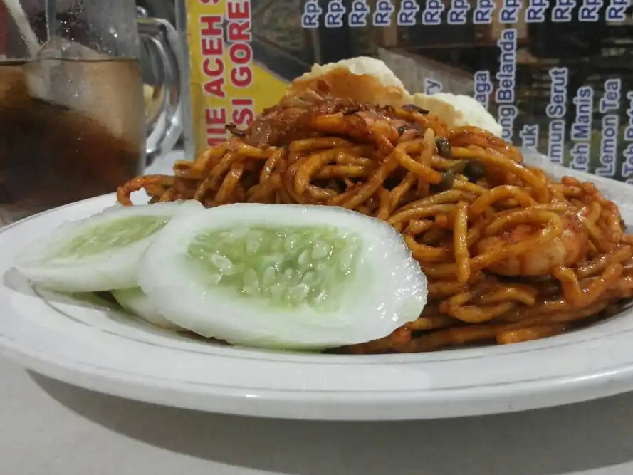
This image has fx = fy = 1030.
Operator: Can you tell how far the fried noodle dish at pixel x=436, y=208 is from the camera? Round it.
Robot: Approximately 31 cm.
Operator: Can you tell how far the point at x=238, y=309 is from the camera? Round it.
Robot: Approximately 26 cm.
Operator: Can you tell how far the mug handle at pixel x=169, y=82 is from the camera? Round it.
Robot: Approximately 51 cm.
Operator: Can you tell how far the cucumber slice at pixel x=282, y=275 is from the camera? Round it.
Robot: Approximately 27 cm.
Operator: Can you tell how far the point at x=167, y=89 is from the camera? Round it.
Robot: Approximately 52 cm.
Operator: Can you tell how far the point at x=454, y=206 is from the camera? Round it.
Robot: Approximately 31 cm.
